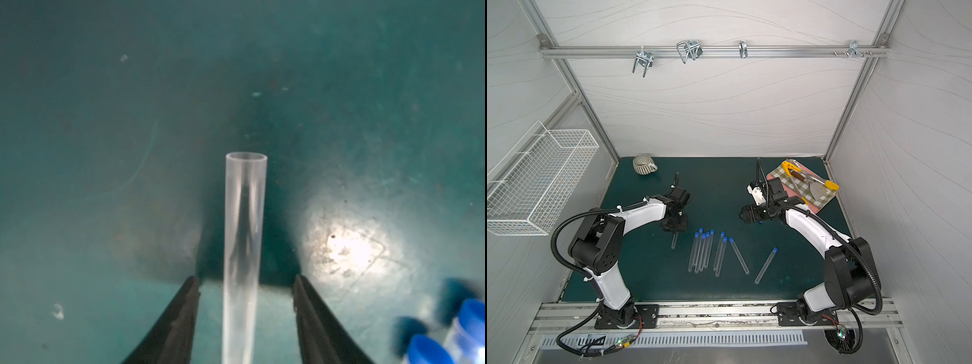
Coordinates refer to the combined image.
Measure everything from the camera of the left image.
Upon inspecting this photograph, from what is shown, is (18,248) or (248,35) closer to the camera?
(248,35)

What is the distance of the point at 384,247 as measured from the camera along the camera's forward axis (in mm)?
82

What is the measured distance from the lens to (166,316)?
0.07 m

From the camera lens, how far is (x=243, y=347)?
9.8 centimetres

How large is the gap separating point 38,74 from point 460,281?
18.2 centimetres

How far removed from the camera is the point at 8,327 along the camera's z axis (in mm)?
116

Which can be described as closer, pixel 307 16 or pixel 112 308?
pixel 307 16

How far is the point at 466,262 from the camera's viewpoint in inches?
3.15

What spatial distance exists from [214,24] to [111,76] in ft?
0.13

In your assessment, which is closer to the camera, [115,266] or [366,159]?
[366,159]

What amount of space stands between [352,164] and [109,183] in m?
0.10

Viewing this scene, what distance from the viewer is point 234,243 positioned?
3.32 inches

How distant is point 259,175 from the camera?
0.255 ft

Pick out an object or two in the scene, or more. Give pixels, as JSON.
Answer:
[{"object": "clear test tube", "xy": [243, 237]}]

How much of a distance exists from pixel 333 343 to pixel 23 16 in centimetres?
14.4

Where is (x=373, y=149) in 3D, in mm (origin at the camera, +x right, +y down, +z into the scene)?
(47, -11, 72)

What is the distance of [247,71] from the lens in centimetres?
6.9

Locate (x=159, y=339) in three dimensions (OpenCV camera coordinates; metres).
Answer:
(-0.025, 0.045, 0.064)
